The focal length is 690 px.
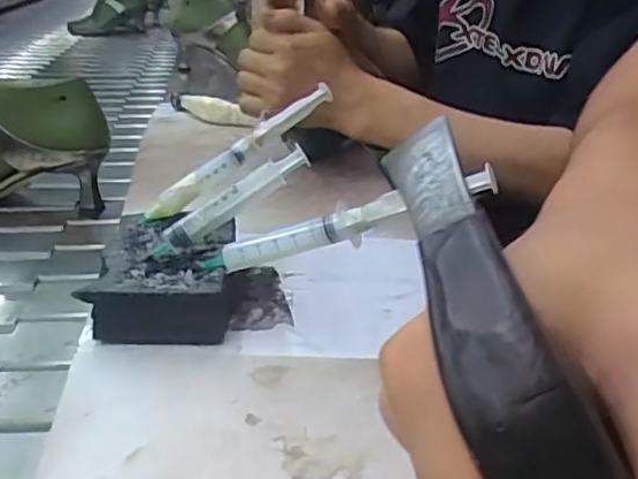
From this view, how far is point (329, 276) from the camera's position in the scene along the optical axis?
1.559 feet

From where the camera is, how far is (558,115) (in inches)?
27.02

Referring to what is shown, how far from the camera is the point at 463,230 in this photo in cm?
17.0

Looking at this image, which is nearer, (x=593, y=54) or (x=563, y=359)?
(x=563, y=359)

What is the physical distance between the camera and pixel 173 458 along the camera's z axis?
0.30m

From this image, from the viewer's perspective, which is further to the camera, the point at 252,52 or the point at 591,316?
the point at 252,52

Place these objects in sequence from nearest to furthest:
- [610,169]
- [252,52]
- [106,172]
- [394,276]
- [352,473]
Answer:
1. [610,169]
2. [352,473]
3. [394,276]
4. [252,52]
5. [106,172]

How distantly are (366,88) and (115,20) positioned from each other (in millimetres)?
1769

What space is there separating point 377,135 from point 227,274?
0.31 metres

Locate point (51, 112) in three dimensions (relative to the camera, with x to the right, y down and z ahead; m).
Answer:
(-0.273, -0.130, 0.687)

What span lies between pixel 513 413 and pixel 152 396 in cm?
25.0

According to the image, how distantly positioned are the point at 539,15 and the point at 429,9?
0.20m

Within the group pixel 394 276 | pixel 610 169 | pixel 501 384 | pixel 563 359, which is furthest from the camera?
pixel 394 276

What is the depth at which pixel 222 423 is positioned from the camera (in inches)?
13.01

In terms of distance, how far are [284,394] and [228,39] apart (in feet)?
3.23

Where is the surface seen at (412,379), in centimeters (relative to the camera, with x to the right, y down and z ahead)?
(2.2, 3.4, 16.7)

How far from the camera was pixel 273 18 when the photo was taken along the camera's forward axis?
637mm

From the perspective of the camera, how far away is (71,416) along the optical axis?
1.091 feet

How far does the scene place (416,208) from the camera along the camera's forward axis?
19.3cm

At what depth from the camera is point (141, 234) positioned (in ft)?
1.49

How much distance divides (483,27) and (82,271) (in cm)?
56.0

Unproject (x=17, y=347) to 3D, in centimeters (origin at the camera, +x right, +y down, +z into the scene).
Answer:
(-21.2, 7.6, 47.3)

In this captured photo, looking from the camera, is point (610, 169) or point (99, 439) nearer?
point (610, 169)
